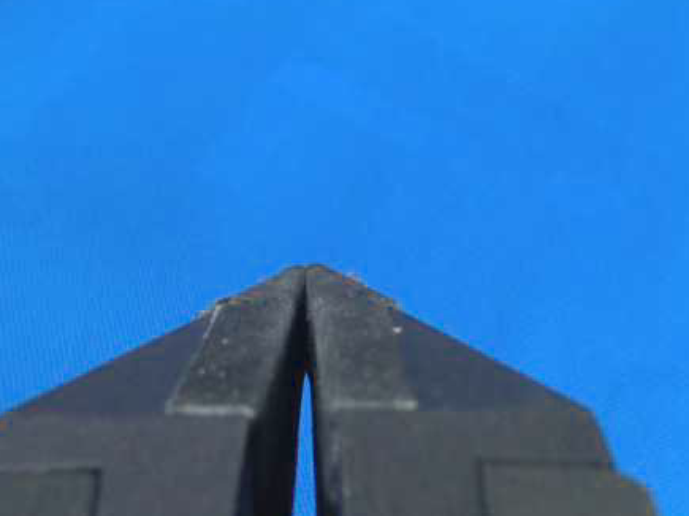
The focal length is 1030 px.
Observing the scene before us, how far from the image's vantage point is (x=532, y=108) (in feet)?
1.135

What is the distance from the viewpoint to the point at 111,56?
0.322 meters

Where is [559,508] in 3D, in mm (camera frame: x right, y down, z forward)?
(16, 19, 79)

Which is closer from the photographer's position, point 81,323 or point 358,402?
point 358,402

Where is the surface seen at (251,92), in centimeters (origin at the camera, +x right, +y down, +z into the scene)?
(-2.9, -5.2, 32.4)

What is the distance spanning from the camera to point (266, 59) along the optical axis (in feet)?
1.098

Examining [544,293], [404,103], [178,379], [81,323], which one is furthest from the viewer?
[404,103]

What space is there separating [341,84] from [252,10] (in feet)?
0.142

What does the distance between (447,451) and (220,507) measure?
19 mm

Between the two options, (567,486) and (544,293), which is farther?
(544,293)

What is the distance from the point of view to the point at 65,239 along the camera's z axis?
0.905 feet

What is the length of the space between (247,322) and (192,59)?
218 millimetres

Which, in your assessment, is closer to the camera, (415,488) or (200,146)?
(415,488)

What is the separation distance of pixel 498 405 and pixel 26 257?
0.658ft

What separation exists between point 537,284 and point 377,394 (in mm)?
207

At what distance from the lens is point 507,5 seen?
37.8 centimetres

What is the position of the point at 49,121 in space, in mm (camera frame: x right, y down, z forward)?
(-87, -40, 301)

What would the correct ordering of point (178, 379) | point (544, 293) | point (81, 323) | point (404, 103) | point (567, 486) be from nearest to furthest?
point (567, 486), point (178, 379), point (81, 323), point (544, 293), point (404, 103)

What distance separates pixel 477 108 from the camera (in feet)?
1.115

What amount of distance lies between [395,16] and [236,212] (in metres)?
0.110

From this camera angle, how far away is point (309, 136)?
1.040 feet

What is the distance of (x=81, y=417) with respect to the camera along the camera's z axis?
0.305 feet

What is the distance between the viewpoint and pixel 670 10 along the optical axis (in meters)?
0.400
